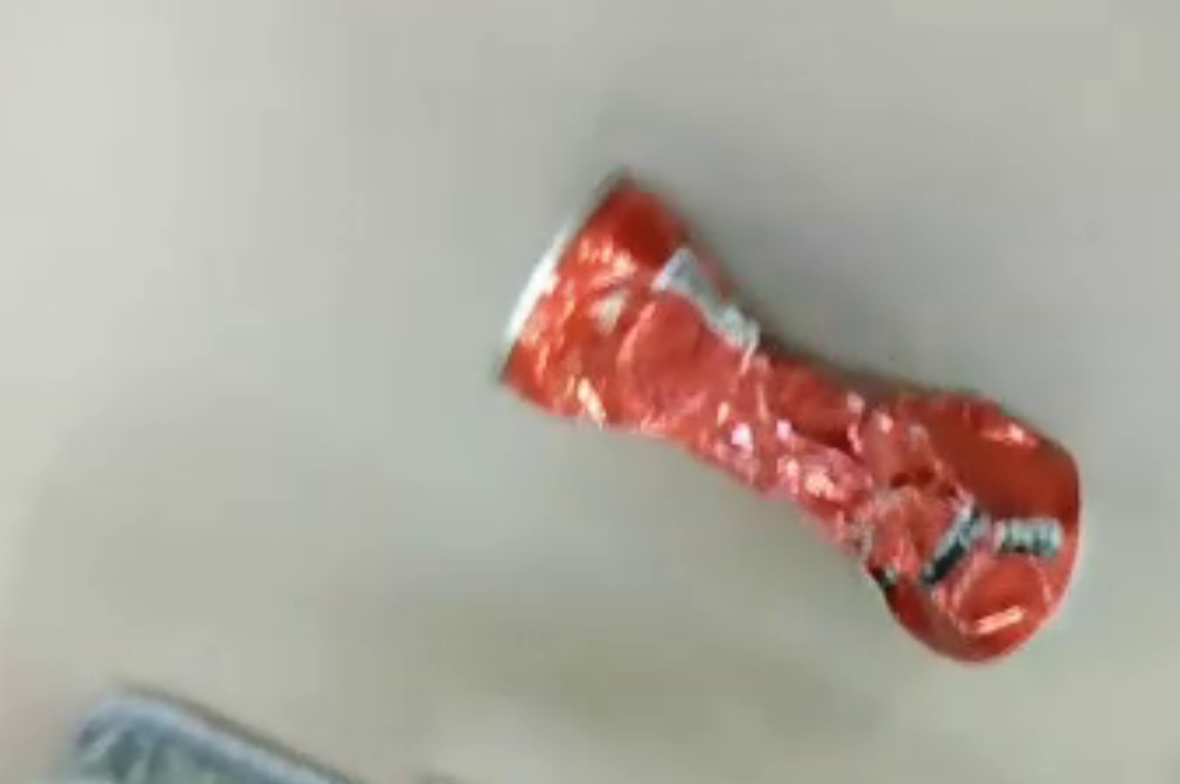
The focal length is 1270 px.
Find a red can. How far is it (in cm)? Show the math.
Location: (793, 432)
Opposite edges: (540, 267), (1066, 588)
Apparent size = sqrt((1066 - 540)^2 + (588 - 267)^2) = 616 px
Physical size: about 12.0 cm
Depth = focal length * physical size / apparent size = 1270 * 12.0 / 616 = 24.7 cm
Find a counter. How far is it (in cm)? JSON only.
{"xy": [194, 110], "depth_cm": 27.1}
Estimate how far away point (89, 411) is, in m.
0.28
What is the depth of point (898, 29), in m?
0.27
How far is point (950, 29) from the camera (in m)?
0.27
